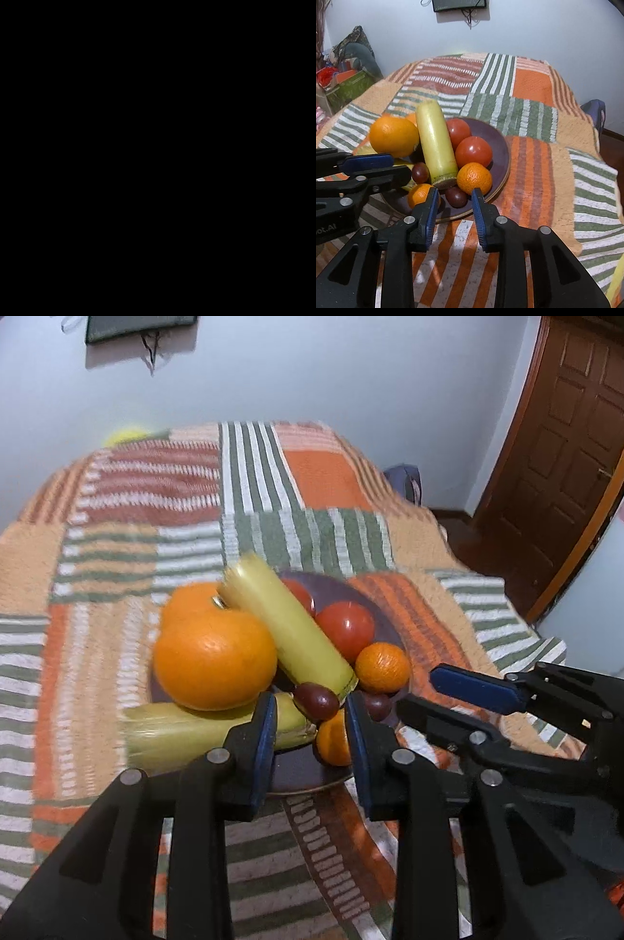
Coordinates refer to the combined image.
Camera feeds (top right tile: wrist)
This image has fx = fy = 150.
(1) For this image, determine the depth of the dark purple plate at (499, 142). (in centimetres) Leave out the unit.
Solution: 21.1
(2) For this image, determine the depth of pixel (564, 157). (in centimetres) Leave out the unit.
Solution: 19.8
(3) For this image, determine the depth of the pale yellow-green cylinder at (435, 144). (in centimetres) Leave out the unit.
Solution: 16.3
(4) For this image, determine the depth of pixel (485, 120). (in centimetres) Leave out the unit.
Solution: 30.1
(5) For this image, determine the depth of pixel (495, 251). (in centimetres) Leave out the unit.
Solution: 6.5
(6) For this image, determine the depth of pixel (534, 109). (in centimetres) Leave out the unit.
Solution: 29.5
